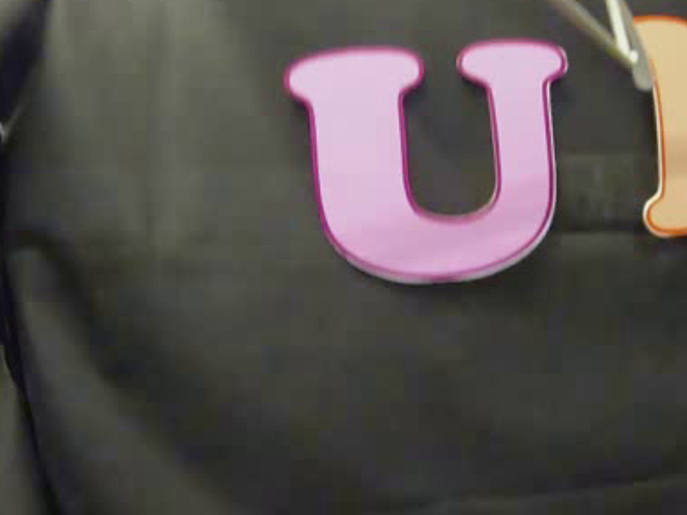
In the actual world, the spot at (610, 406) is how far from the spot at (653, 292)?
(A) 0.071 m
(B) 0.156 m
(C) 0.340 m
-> B
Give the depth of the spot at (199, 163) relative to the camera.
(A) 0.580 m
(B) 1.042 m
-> A
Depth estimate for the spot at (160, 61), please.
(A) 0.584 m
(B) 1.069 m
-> A
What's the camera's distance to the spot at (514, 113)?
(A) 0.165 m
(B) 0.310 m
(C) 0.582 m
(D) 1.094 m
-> C
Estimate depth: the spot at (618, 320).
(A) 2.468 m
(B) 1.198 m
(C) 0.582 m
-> C
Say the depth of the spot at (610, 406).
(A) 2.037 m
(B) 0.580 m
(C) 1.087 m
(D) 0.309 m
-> B
